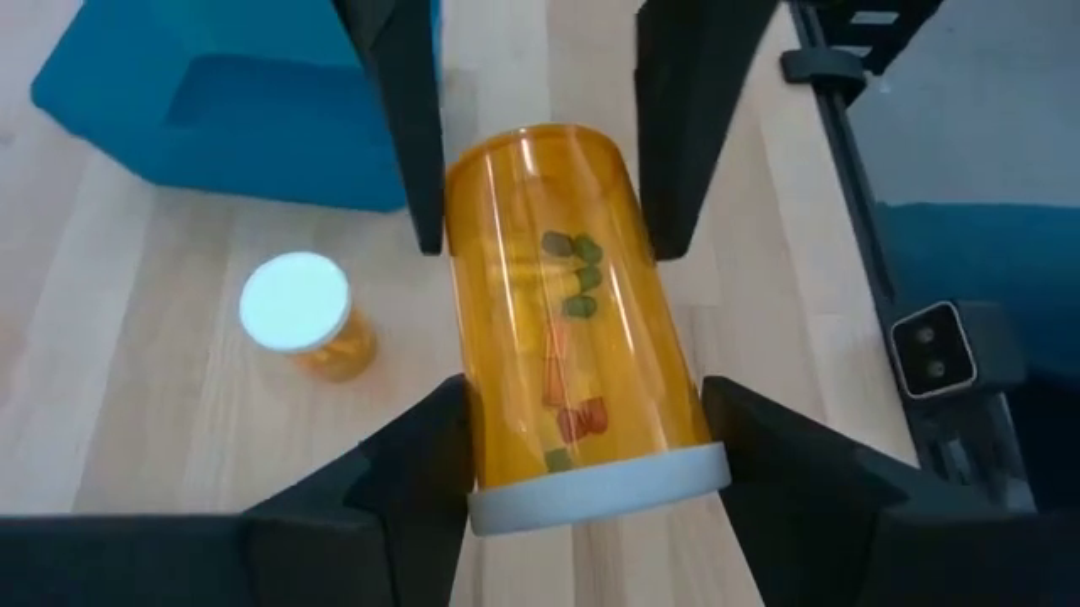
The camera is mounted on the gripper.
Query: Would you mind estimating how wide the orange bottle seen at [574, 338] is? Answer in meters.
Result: roughly 0.037 m
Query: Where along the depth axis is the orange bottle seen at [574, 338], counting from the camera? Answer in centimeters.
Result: roughly 8.7 cm
